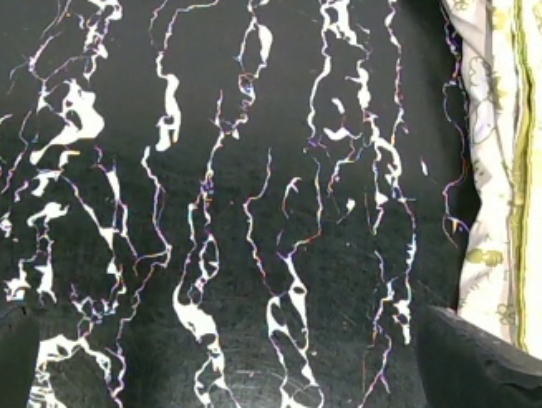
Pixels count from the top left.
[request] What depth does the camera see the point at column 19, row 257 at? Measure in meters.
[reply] ~0.350 meters.
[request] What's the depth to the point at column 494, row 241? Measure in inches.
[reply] ~15.6 inches.
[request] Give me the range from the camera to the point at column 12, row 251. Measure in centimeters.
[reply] ~35.1 centimeters.
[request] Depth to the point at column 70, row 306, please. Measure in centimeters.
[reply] ~34.9 centimeters.
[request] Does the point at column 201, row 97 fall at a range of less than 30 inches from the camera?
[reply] Yes.
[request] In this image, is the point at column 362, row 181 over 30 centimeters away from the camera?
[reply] Yes.
